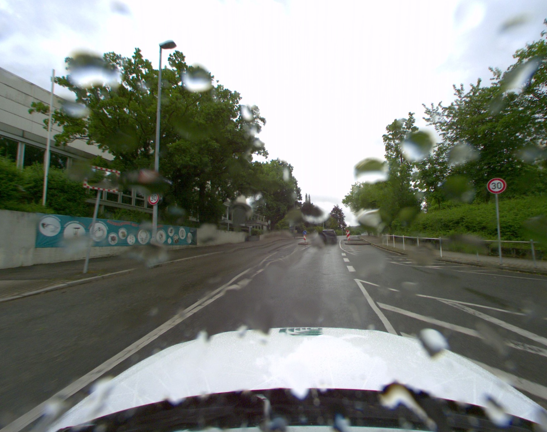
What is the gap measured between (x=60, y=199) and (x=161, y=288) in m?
9.32

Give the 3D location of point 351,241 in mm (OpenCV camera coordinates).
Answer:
(9799, 3188, 32278)

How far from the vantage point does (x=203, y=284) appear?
7.57m

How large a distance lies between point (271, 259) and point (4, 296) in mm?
9374

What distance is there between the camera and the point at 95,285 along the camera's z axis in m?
7.83

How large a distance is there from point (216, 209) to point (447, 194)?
783 inches

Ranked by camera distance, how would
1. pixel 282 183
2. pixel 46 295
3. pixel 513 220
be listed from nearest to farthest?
pixel 46 295, pixel 513 220, pixel 282 183

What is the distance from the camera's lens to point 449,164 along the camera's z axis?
19241 mm

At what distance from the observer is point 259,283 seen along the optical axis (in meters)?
7.68

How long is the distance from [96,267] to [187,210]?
13416 mm

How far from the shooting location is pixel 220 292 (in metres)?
6.67

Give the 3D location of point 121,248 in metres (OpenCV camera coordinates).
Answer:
(-8.55, 1.84, 15.91)

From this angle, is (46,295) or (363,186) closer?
(46,295)

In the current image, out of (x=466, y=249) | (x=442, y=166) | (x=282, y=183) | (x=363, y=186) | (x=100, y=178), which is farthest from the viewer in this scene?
(x=363, y=186)

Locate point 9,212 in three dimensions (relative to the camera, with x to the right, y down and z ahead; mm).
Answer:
(-10071, -116, 11219)

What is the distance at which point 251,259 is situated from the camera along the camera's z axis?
14180mm

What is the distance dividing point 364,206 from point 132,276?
5153 centimetres

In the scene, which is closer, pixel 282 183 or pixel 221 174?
pixel 221 174

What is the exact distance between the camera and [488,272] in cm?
834

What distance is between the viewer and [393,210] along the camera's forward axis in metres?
26.9

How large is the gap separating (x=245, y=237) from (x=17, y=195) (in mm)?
29383

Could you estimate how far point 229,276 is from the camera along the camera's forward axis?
890 centimetres

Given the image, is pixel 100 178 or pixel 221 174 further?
pixel 221 174
